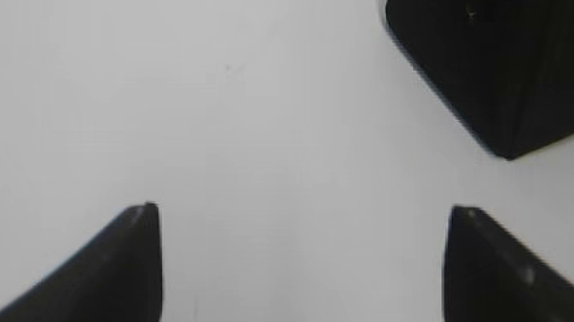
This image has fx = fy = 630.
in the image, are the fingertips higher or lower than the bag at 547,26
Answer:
Lower
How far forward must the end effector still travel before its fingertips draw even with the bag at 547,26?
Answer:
~228 mm
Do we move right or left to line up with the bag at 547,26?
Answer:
Right
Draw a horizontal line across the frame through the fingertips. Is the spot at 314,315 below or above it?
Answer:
Below
